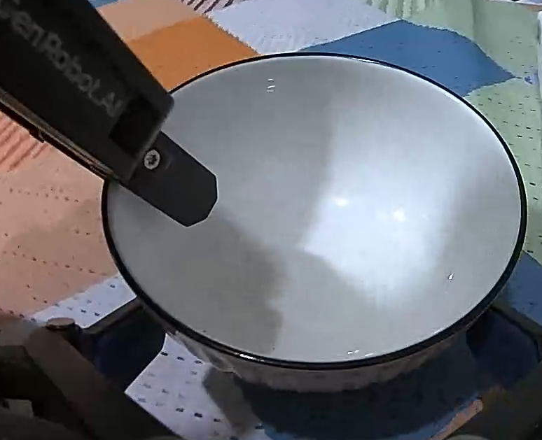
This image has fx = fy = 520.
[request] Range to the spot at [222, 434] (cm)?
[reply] About 15.4 cm.
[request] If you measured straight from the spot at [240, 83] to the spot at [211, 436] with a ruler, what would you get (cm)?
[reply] About 11.2 cm.
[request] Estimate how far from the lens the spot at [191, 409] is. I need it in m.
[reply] About 0.163 m.
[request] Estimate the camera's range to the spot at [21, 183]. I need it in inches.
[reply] About 10.7 in.
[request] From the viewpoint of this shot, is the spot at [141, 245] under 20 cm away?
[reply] Yes.
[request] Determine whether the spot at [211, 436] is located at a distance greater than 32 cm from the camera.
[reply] No.
